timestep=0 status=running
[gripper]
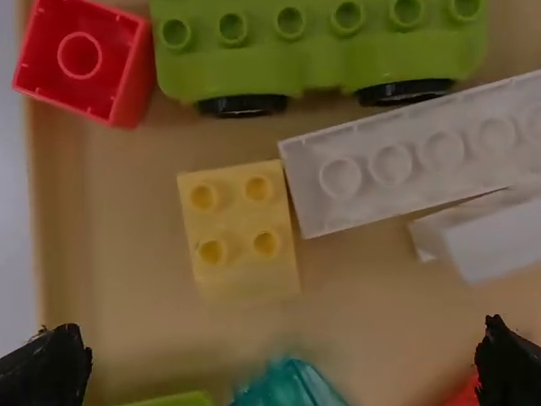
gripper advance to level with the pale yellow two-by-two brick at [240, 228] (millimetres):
35
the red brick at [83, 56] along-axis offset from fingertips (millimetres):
61
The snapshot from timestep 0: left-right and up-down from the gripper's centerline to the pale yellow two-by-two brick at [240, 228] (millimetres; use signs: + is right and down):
(-12, -13)
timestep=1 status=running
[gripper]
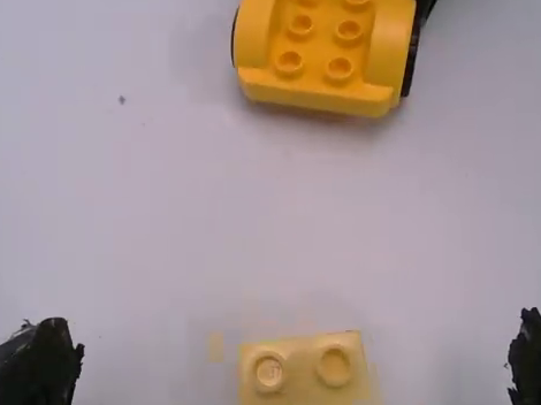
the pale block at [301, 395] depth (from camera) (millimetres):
108
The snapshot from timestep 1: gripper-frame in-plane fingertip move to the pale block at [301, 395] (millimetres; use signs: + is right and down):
(3, 21)
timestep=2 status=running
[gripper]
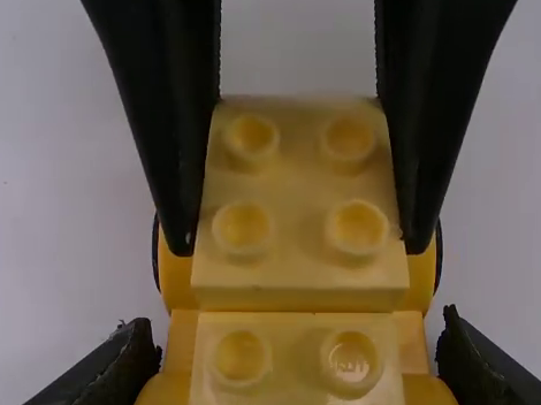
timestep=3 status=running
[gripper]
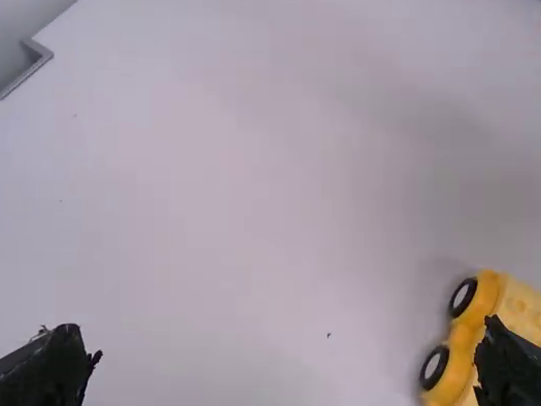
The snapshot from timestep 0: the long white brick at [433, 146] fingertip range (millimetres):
78
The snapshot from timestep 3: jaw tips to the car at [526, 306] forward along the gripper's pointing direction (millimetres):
108
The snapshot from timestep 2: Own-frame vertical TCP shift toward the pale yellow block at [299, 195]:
up
